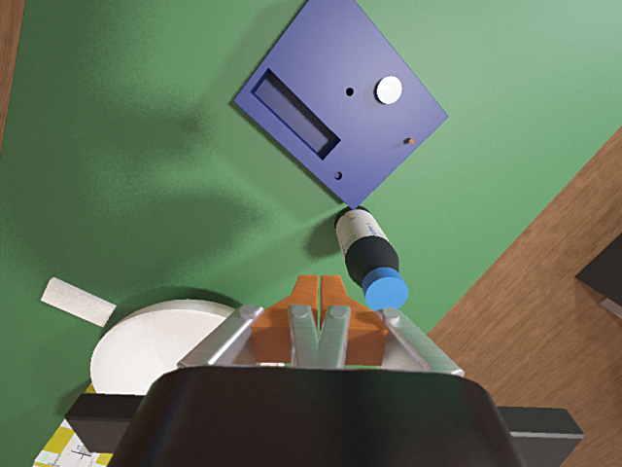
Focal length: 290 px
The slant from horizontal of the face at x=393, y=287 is 0 deg.
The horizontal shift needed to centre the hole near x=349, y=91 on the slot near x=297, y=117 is 4.8 cm.
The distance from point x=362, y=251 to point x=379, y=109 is 12.2 cm.
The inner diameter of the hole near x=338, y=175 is 0.8 cm.
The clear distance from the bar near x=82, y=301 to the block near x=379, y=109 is 28.4 cm.
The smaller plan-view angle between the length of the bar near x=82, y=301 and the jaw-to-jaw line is 36 deg.
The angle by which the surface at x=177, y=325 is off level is 0 deg.
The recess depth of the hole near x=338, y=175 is 0.8 cm.
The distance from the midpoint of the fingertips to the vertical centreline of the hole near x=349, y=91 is 8.0 cm.
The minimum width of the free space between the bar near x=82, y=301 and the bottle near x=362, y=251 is 28.2 cm.
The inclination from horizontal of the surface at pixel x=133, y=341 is 41 deg.
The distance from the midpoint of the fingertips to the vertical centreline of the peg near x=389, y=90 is 9.9 cm.
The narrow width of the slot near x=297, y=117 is 2.4 cm.
